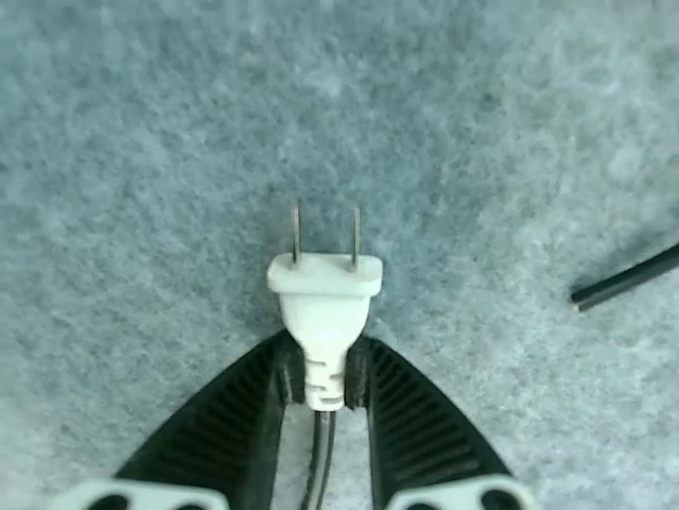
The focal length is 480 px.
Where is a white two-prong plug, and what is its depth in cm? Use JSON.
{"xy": [324, 289], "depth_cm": 9.6}
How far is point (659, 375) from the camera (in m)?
0.12
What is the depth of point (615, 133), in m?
0.10
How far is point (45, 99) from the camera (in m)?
0.10
